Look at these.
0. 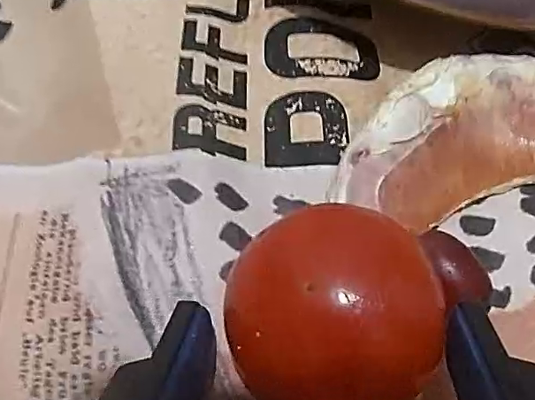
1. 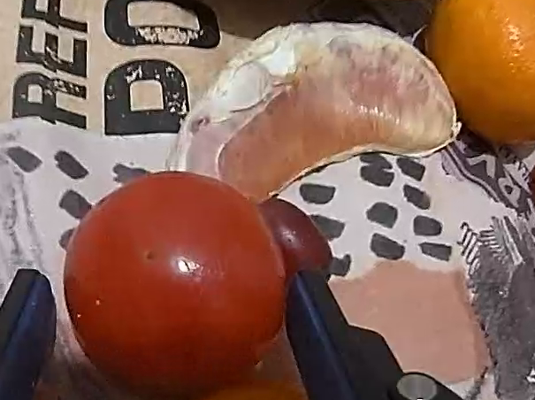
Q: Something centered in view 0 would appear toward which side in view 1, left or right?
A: Left.
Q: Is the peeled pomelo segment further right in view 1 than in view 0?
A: No.
